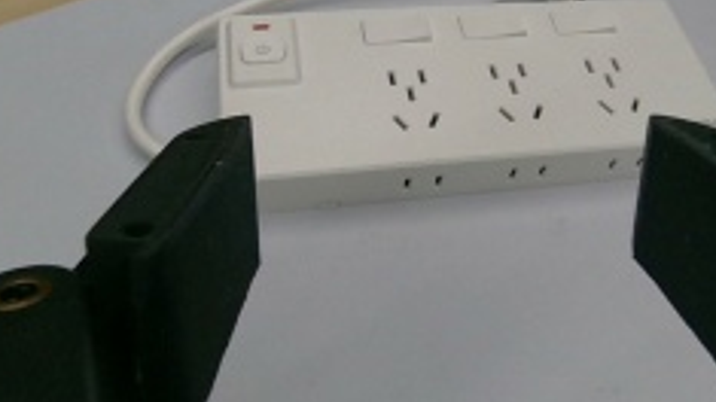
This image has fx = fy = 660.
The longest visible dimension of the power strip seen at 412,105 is 20.7 centimetres.
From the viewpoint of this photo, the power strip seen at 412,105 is 27.0 centimetres away.
